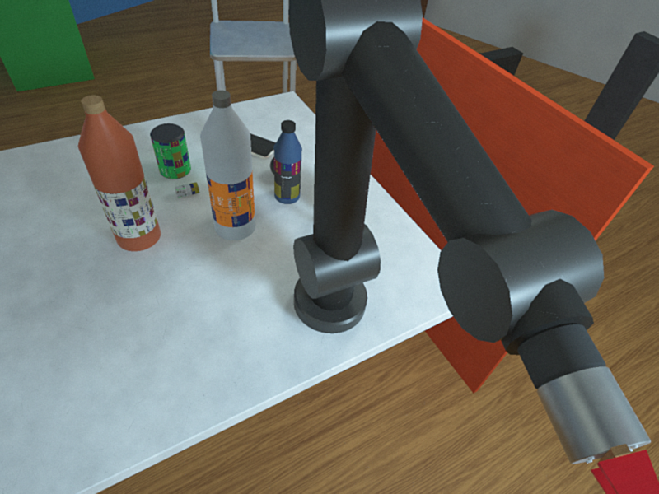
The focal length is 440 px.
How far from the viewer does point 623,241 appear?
2.180 m

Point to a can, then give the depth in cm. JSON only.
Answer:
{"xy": [170, 151], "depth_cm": 98.7}

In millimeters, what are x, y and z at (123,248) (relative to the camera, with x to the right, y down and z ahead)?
(-417, 2, 894)

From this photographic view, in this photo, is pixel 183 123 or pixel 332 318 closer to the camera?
pixel 332 318

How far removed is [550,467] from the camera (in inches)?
56.46

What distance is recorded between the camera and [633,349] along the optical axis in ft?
5.784

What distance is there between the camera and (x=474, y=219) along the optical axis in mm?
423

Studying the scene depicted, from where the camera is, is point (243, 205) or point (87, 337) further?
point (243, 205)

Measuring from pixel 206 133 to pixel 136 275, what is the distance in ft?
1.023

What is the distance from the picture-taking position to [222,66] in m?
2.580

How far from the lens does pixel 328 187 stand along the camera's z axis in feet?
1.996

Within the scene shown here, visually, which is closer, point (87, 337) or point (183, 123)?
point (87, 337)

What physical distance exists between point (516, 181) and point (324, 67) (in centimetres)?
80.0

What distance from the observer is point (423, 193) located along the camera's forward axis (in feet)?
1.488

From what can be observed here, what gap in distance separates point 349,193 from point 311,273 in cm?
16.0

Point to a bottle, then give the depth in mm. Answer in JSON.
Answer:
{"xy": [118, 177], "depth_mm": 758}

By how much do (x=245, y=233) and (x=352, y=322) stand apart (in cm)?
30.7

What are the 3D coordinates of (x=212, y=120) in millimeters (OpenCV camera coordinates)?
(-200, -215, 752)

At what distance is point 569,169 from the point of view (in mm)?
972
